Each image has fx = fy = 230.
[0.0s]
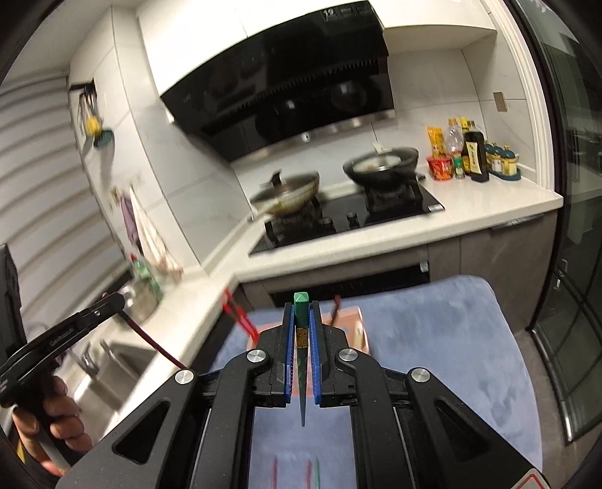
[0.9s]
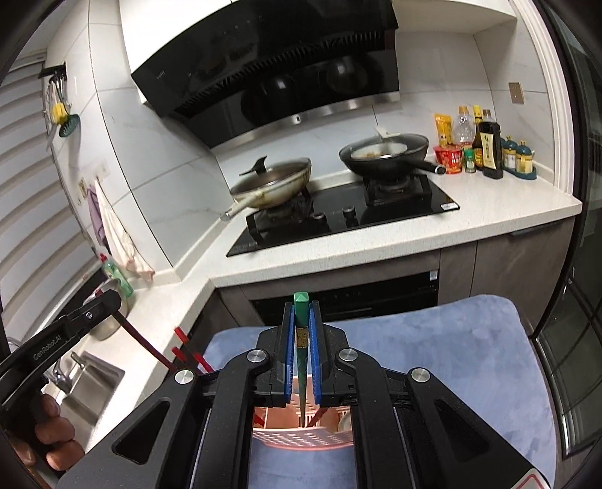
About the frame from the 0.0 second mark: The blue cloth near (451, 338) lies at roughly 36.7 centimetres from the camera.
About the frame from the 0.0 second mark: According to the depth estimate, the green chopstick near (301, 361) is 11.7 centimetres from the camera.
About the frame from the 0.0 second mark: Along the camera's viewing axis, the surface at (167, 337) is 60.8 centimetres out.
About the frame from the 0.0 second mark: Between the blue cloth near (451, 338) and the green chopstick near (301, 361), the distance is 40.0 centimetres.
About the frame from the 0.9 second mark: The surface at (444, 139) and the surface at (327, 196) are 60.8 centimetres apart.
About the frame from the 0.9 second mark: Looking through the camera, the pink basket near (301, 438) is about 21.2 centimetres away.
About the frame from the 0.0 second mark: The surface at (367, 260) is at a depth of 72.7 centimetres.
